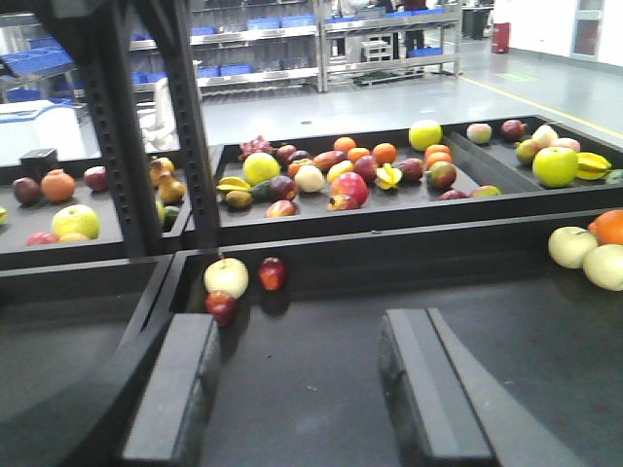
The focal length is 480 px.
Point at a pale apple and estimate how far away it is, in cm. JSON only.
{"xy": [569, 243], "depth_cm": 90.3}
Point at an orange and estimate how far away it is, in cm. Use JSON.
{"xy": [385, 153], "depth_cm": 153.9}
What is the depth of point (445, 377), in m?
0.098
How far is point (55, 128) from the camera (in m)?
2.558
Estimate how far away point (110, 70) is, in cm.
86.0
